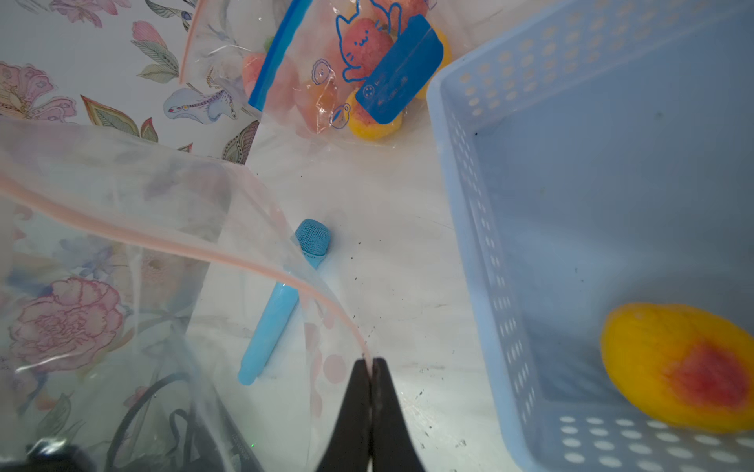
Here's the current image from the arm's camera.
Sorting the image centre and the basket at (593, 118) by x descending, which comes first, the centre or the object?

the object

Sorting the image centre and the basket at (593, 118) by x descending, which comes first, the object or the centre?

the object

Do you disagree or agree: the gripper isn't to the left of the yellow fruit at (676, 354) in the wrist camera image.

disagree

